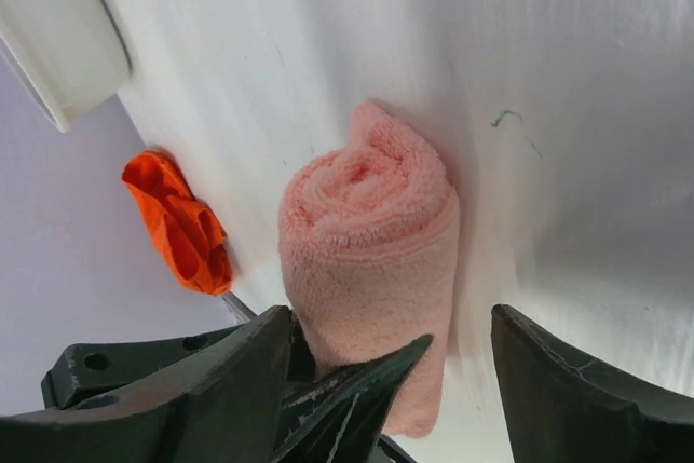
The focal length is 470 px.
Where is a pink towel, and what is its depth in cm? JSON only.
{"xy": [369, 216], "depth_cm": 14.7}
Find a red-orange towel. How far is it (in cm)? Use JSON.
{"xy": [182, 223], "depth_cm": 53.2}
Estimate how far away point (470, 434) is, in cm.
26.7
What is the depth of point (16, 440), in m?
0.045
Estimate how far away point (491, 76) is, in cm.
12.5
